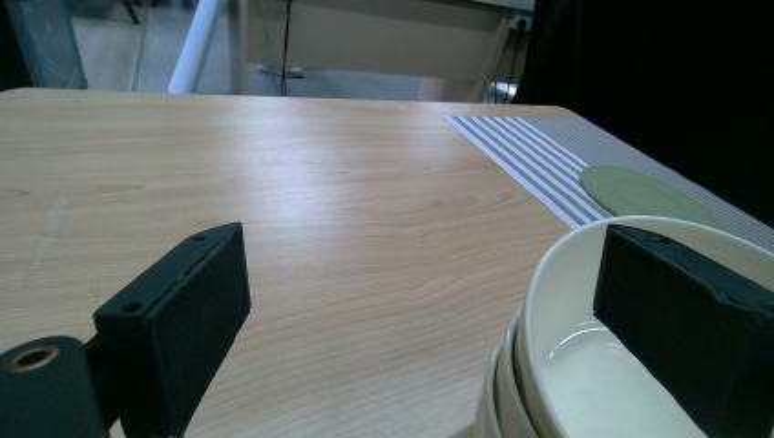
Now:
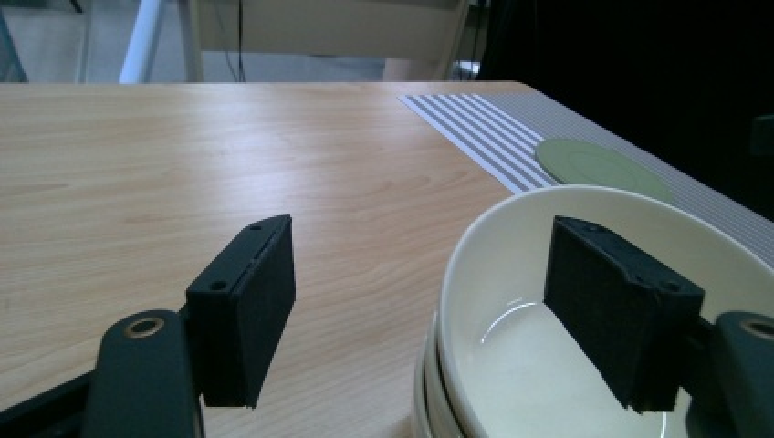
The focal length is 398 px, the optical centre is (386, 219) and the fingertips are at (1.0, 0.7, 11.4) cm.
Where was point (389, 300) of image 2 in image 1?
[442, 315]
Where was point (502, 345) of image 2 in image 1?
[567, 368]
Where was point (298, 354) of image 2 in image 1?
[356, 362]
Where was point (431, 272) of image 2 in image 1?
[482, 291]
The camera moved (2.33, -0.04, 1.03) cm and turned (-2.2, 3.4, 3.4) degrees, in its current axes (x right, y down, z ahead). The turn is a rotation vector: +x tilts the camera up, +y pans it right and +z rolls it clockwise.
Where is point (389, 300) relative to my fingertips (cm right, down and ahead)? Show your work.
In image 1: (442, 315)
Lens distortion: small
Without the rotation = (442, 315) rotated by (2.2, -3.4, -3.4) degrees = (423, 296)
Shift in x = 423 - 389 = 34 px
Pixels from centre = 423 - 386 = 37 px
Depth = (focal length * move right - pixels from centre * move ahead) / shift = (398 * 2.33 - 37 * 1.03) / 34 = (927.34 - 38.11) / 34 = 889.23 / 34 = 26.2 cm
Right of the camera = (x - centre x) * depth / focal length = (389 - 386) * 26.2 / 398 = 0.2 cm
Down from the camera = (y - centre y) * depth / focal length = (300 - 219) * 26.2 / 398 = 5.3 cm
From the fingertips = (right, down, depth) - fingertips = (0.2, 5.3, 26.2) - (1.0, 0.7, 11.4) = (-0.8, 4.6, 14.8) cm
Between the fingers? no
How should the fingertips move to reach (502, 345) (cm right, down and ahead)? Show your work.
In image 1: (567, 368)
Lens distortion: small
Without the rotation = (567, 368) rotated by (2.2, -3.4, -3.4) degrees = (545, 338)
Shift in x = 545 - 502 = 43 px
Pixels from centre = 545 - 386 = 159 px
Depth = (focal length * move right - pixels from centre * move ahead) / shift = (398 * 2.33 - 159 * 1.03) / 43 = (927.34 - 163.77) / 43 = 763.57 / 43 = 17.8 cm
Right of the camera = (x - centre x) * depth / focal length = (502 - 386) * 17.8 / 398 = 5.2 cm
Down from the camera = (y - centre y) * depth / focal length = (345 - 219) * 17.8 / 398 = 5.6 cm
From the fingertips = (right, down, depth) - fingertips = (5.2, 5.6, 17.8) - (1.0, 0.7, 11.4) = (4.2, 4.9, 6.4) cm
Between the fingers? no
